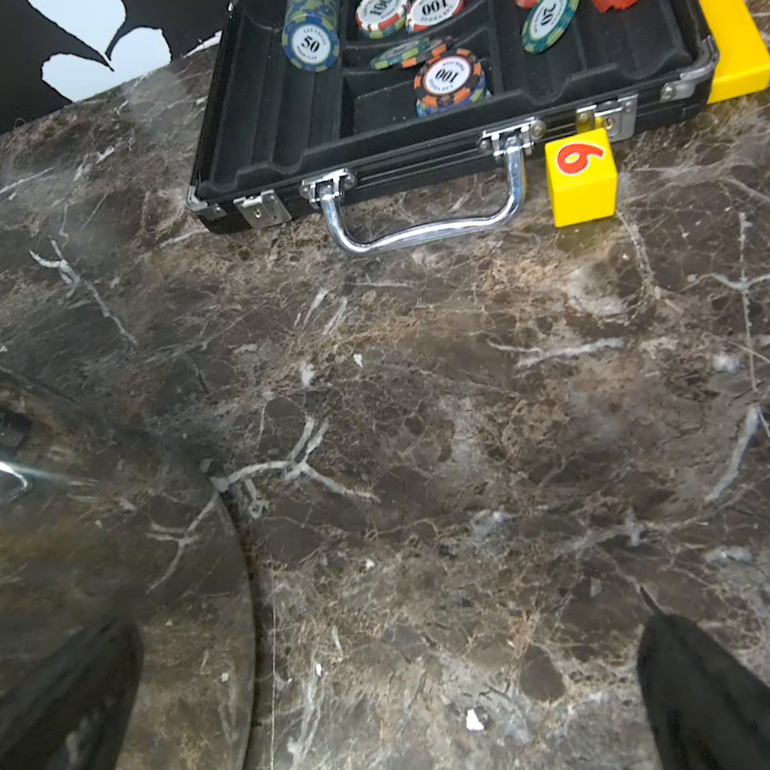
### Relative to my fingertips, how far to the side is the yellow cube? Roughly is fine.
9 cm to the right

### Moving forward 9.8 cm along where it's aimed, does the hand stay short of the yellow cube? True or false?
True

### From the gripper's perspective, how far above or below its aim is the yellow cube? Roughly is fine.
5 cm up

